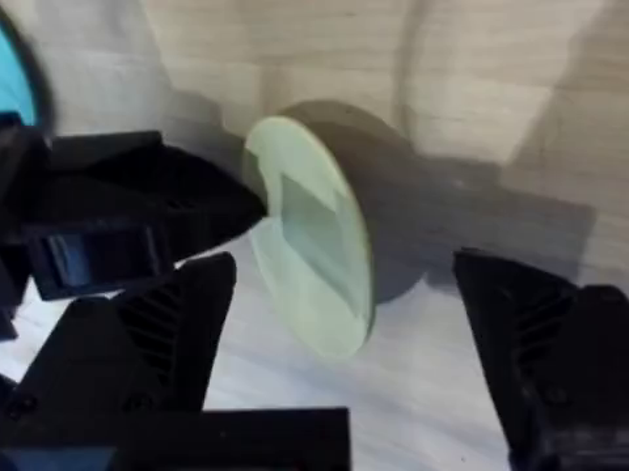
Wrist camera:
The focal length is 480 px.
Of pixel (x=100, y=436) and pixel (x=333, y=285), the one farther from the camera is pixel (x=333, y=285).
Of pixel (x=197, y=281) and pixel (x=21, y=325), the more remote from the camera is pixel (x=21, y=325).
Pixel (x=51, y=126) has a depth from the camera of 13.0 inches.
